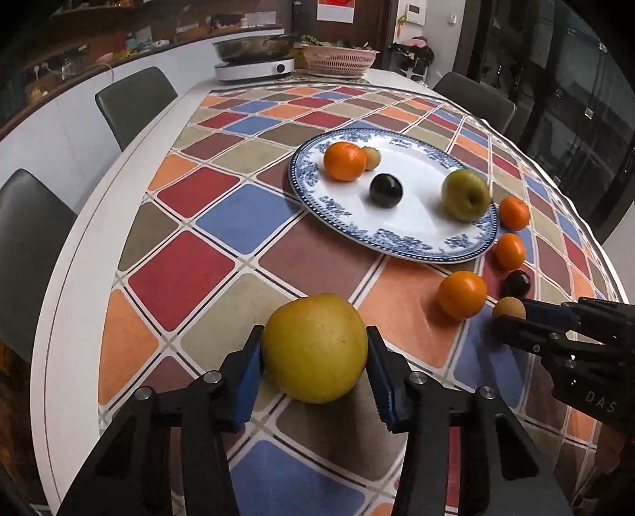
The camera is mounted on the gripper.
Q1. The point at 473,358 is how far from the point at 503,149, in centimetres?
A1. ~51.4 centimetres

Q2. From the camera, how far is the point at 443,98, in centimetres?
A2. ~58.9 centimetres

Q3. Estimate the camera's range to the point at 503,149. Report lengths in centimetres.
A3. ~37.2 centimetres

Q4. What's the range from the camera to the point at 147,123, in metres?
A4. ~0.512 metres

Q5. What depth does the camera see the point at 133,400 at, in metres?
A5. ~0.056 metres

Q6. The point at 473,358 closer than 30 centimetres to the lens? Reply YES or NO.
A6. YES

